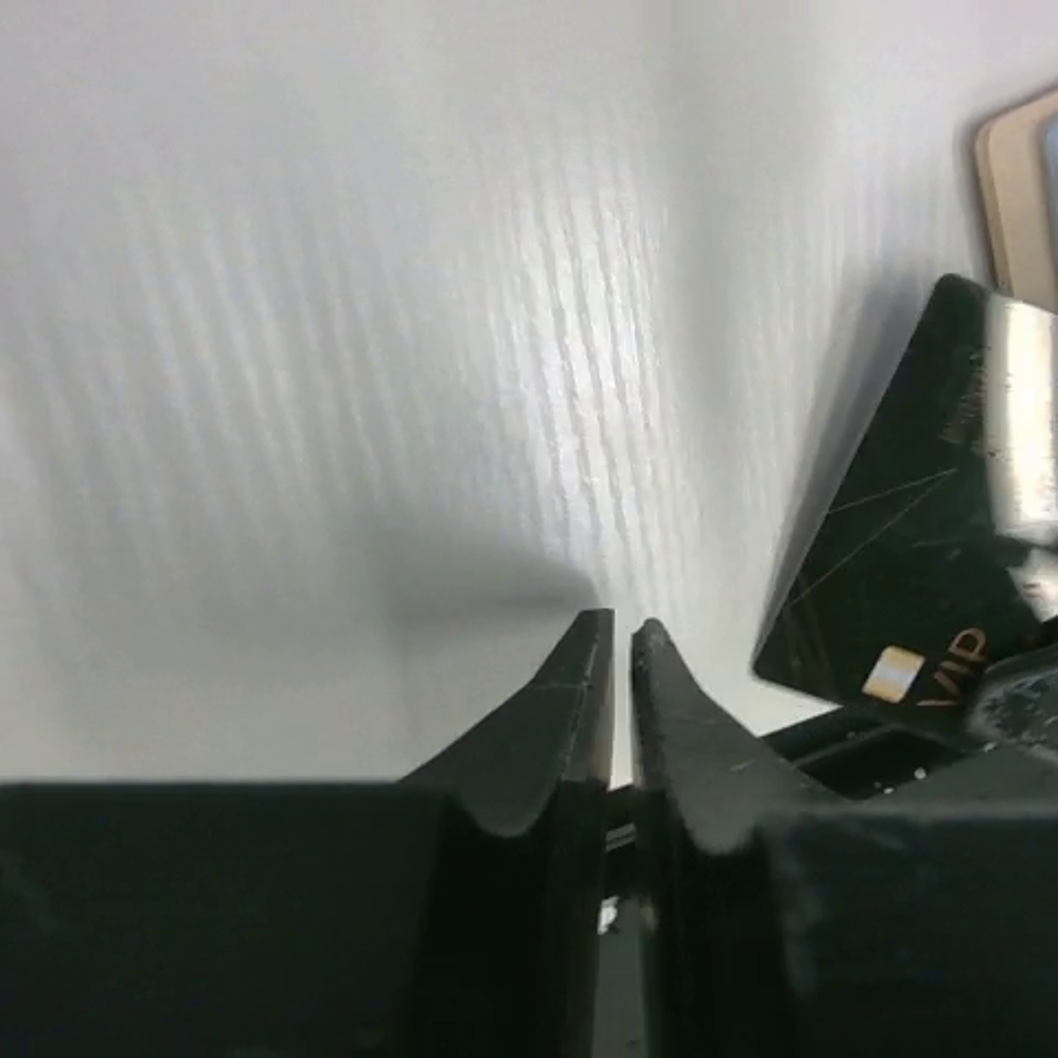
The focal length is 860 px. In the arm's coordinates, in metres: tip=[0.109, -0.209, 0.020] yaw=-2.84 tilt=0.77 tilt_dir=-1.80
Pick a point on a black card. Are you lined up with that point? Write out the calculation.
Black card: pixel (968, 508)
Where the gripper would land if lowered straight down: (599, 628)
Gap right in the image ≈ 0.070 m
Gap up in the image ≈ 0.018 m
Image right, in the arm's axes = (cos(yaw), sin(yaw)) = (cos(-2.84), sin(-2.84)) = (-0.955, -0.297)
Image up, in the arm's axes = (-sin(yaw), cos(yaw)) = (0.297, -0.955)
Move = gap right * image right + gap up * image up = 0.070 * (-0.955, -0.297) + 0.018 * (0.297, -0.955) = (-0.062, -0.038) m
Target = tip + move = (0.109, -0.209) + (-0.062, -0.038) = (0.047, -0.247) m
Distance to move = sqrt((-0.062)^2 + (-0.038)^2) = 0.073 m
Lined up (within 0.02 m)? 0.073 >= 0.02, so no
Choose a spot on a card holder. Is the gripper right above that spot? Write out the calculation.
Card holder: pixel (1015, 177)
Where the gripper would land if lowered straight down: (599, 628)
Gap right in the image ≈ 0.085 m
Gap up in the image ≈ 0.080 m
Image right, in the arm's axes = (cos(yaw), sin(yaw)) = (cos(-2.84), sin(-2.84)) = (-0.955, -0.297)
Image up, in the arm's axes = (-sin(yaw), cos(yaw)) = (0.297, -0.955)
Move = gap right * image right + gap up * image up = 0.085 * (-0.955, -0.297) + 0.080 * (0.297, -0.955) = (-0.057, -0.102) m
Target = tip + move = (0.109, -0.209) + (-0.057, -0.102) = (0.052, -0.311) m
Distance to move = sqrt((-0.057)^2 + (-0.102)^2) = 0.117 m
Lined up (within 0.02 m)? 0.117 >= 0.02, so no
